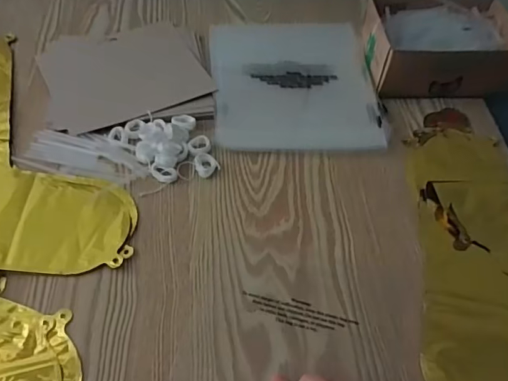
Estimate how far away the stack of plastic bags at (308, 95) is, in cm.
59.6
